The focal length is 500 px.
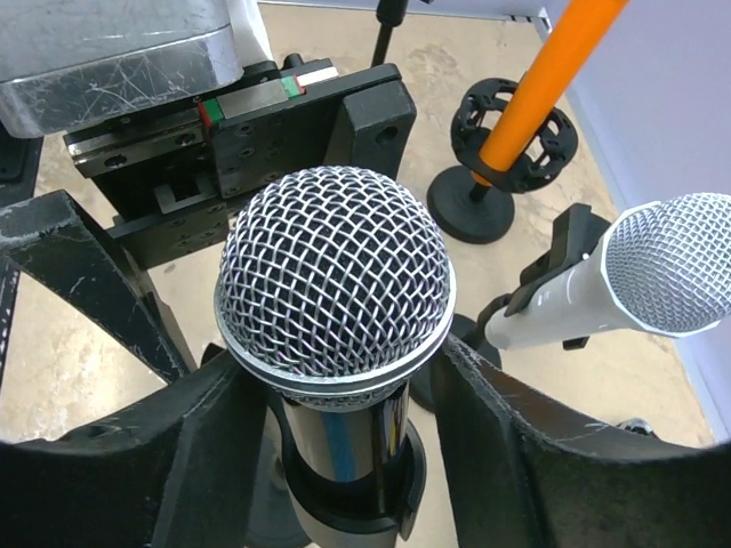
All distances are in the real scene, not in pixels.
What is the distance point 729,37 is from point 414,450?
2.045ft

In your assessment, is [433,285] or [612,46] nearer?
[433,285]

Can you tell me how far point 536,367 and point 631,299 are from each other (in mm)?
378

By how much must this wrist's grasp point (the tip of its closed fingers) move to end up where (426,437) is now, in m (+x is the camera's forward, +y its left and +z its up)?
(0.330, -0.064, -0.130)

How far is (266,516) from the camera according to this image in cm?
40.8

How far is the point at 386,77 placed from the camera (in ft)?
0.49

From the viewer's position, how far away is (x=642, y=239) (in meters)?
0.17

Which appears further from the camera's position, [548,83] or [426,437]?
[426,437]

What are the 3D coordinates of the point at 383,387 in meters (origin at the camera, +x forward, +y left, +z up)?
(0.099, -0.003, -0.023)

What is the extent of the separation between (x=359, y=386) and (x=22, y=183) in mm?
568

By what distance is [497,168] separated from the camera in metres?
0.44

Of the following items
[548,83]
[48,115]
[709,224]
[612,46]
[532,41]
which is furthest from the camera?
[532,41]

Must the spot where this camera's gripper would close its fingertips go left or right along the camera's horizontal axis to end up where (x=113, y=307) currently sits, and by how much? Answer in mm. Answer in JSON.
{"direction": "left", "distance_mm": 75}

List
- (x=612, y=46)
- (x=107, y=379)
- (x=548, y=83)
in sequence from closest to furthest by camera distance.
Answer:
(x=548, y=83) → (x=107, y=379) → (x=612, y=46)

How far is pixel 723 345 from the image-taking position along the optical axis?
0.56 meters

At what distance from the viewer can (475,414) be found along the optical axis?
0.10 m

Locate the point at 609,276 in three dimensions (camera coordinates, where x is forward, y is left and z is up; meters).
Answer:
(0.184, -0.090, -0.001)

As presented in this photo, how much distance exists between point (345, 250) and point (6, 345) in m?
0.48

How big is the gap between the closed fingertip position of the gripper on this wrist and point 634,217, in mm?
117

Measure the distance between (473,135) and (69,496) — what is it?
1.435ft

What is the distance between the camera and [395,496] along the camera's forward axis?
0.16 meters

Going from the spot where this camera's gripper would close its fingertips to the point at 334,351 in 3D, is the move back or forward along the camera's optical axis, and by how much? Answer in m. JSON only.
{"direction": "back", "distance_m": 0.053}

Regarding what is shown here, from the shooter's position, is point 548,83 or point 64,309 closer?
point 548,83

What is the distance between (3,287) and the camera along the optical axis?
0.46 meters

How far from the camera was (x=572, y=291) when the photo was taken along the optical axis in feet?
0.74

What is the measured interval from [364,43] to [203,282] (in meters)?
0.44

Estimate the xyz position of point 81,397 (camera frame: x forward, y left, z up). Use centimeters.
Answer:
(43.2, 25.4, -11.1)
